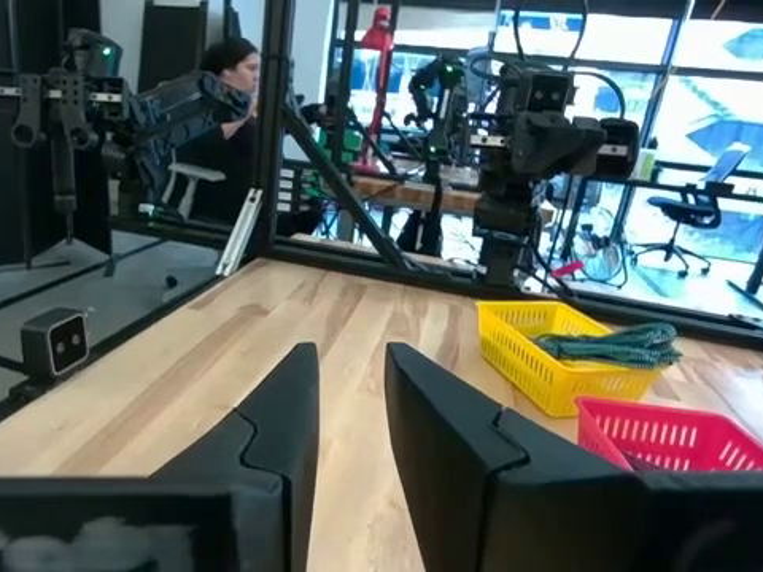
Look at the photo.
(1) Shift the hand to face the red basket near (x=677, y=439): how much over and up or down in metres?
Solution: 0.257 to the right; 0.184 down
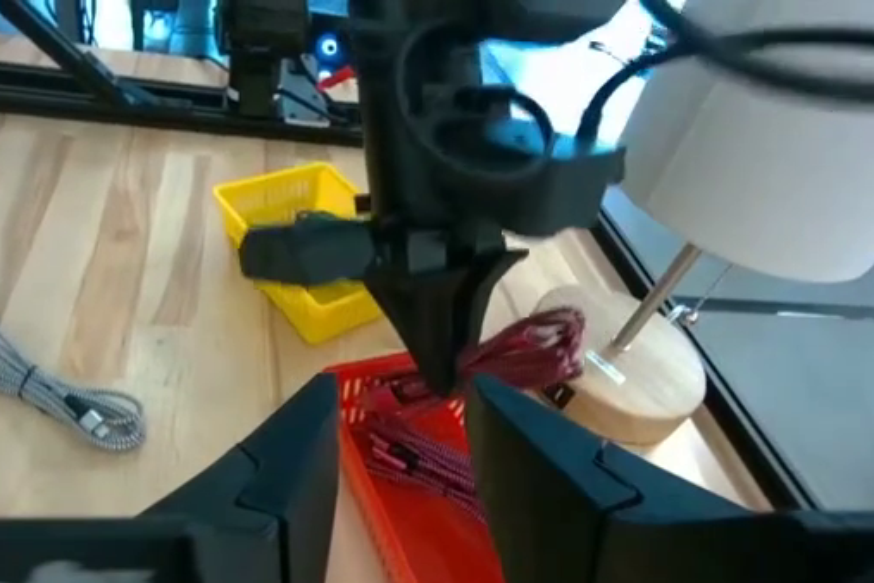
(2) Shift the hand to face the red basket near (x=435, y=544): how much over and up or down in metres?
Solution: 0.033 to the right; 0.189 down
